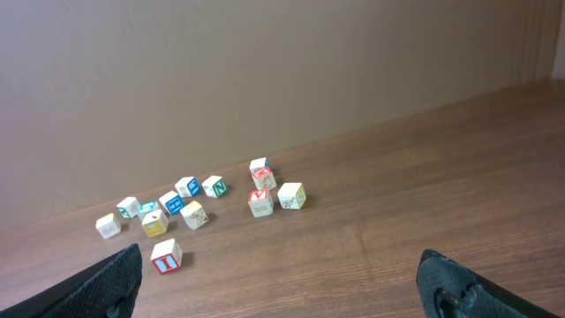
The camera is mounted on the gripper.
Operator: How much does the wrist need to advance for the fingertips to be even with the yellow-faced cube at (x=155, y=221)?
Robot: 31.6 cm
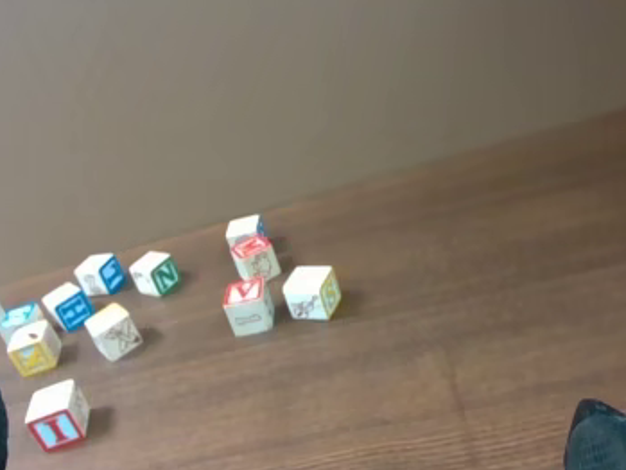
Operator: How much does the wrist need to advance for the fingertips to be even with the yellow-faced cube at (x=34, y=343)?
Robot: 31.5 cm
